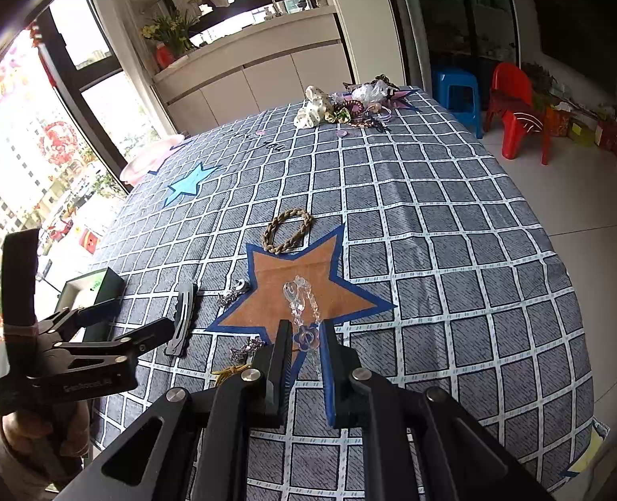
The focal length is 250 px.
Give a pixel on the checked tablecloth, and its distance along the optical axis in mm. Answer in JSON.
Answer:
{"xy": [450, 274], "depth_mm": 178}

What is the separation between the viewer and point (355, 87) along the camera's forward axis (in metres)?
0.410

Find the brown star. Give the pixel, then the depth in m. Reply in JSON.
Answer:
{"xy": [270, 300], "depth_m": 0.209}

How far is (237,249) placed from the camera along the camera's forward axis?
261 millimetres

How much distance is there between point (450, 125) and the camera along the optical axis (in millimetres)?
324

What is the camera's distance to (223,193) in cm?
34.1

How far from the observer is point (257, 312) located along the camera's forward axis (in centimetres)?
20.5

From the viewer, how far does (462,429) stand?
0.144 ft

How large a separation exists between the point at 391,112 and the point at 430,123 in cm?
7.8

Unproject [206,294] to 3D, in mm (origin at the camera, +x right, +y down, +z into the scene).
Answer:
(-104, 44, 233)

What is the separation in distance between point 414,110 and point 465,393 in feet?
1.523

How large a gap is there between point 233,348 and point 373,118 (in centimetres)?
40.4

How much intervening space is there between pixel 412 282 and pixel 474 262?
0.062m

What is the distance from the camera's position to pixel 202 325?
0.689 feet

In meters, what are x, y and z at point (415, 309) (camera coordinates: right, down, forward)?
(0.081, 0.044, 0.168)

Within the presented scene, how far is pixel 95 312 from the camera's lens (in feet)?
0.543

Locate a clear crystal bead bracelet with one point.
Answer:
(302, 309)

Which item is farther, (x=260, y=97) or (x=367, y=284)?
(x=260, y=97)

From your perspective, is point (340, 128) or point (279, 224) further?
point (340, 128)
